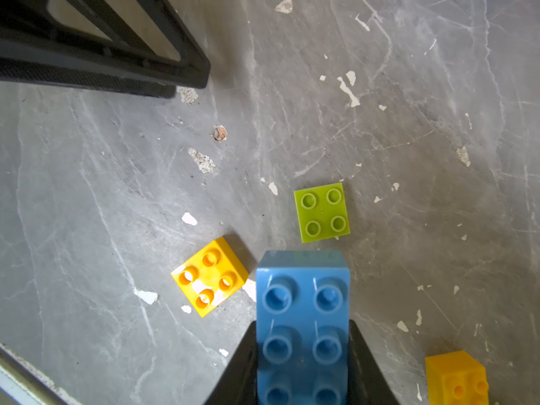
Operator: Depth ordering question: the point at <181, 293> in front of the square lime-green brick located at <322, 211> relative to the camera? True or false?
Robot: false
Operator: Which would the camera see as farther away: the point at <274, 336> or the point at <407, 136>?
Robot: the point at <407, 136>
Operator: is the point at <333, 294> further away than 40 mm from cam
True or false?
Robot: true
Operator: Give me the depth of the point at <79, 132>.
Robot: around 166 mm
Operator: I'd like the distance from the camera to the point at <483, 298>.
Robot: around 156 mm
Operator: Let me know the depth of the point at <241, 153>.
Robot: around 163 mm
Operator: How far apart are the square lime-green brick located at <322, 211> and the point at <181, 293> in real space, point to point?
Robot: around 109 mm
